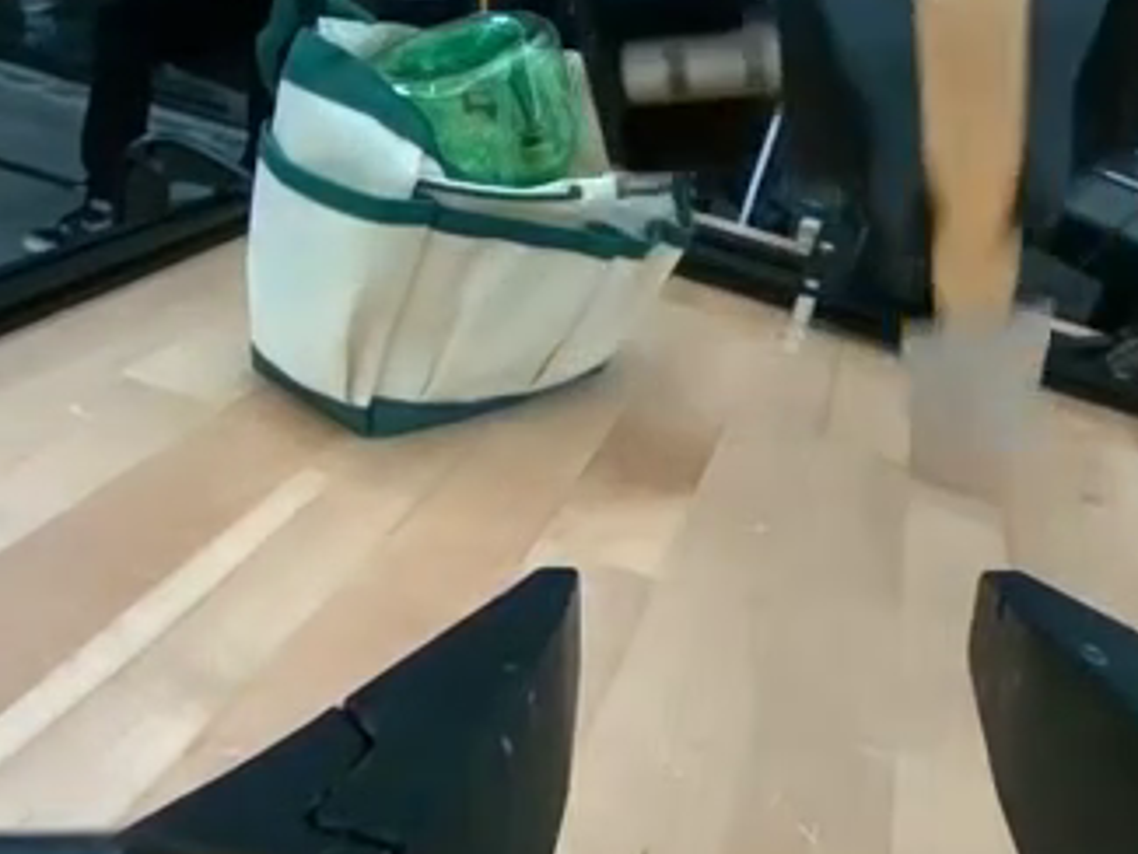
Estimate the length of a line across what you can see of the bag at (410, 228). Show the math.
True size ≈ 17.7 cm
Edge pixels: (258, 185), (652, 297)
Size in the image = √((652 − 258)² + (297 − 185)²) = 410 px
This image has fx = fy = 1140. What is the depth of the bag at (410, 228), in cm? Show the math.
Depth = focal length × true size ÷ size in the image = 1140 × 17.7 ÷ 410 = 49.2 cm
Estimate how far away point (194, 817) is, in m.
0.06
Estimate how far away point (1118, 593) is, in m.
0.51
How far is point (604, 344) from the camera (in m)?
0.54
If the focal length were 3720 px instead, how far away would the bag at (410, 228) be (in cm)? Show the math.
Depth = focal length × true size ÷ size in the image = 3720 × 17.7 ÷ 410 = 160.6 cm
